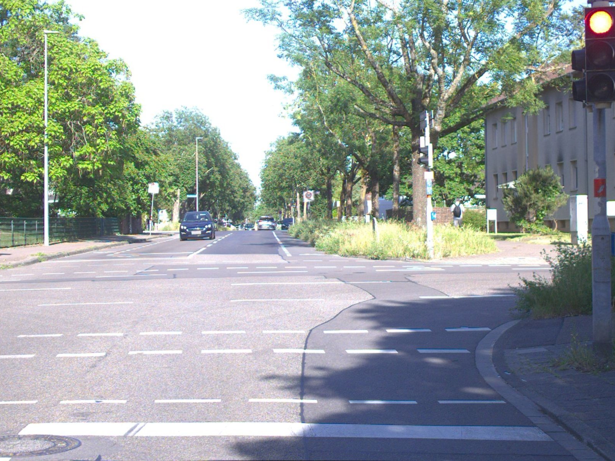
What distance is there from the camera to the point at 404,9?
4137 cm

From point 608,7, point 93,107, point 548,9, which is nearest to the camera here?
point 548,9

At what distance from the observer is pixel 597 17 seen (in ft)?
139

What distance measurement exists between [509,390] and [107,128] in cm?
4506

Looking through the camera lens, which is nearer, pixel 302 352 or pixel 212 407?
pixel 212 407

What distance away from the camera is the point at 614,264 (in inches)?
651

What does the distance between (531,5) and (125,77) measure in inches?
859

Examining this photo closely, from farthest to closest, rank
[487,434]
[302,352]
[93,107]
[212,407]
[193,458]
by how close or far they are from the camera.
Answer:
1. [93,107]
2. [302,352]
3. [212,407]
4. [487,434]
5. [193,458]

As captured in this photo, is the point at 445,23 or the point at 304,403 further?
the point at 445,23

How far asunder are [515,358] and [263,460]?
5.49 metres

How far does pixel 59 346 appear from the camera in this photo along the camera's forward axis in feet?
46.5

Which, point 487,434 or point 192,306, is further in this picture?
point 192,306

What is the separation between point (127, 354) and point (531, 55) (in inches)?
980

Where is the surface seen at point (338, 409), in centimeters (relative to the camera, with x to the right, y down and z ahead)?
(23, 130, 968)

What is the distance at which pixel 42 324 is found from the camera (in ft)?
54.8

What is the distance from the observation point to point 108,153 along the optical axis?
55.6 m

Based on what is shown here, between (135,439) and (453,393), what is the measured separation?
10.4 feet

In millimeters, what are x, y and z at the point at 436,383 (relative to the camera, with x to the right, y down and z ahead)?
(1088, 1290, 11167)

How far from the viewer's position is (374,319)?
16.8 m

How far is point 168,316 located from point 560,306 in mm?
5217

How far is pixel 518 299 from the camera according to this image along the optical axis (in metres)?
20.0

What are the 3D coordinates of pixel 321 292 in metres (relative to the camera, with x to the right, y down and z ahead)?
(0.23, 1.03, 21.95)

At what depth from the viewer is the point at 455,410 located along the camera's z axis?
32.1 ft
